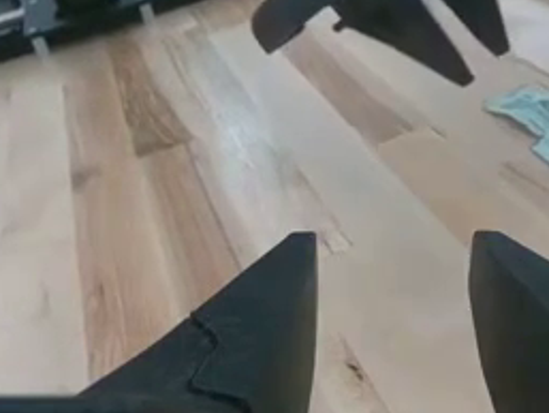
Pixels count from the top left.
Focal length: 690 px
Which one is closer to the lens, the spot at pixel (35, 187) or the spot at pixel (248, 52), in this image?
The spot at pixel (35, 187).
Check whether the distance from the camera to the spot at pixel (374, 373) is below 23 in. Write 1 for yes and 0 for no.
1
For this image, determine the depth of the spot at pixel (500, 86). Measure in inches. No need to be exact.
17 in.
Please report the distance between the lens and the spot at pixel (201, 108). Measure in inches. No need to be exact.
20 in.
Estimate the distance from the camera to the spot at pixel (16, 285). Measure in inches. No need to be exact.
15 in.
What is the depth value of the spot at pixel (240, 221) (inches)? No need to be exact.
15 in.
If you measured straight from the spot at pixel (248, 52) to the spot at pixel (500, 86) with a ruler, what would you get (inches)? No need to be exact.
9 in.
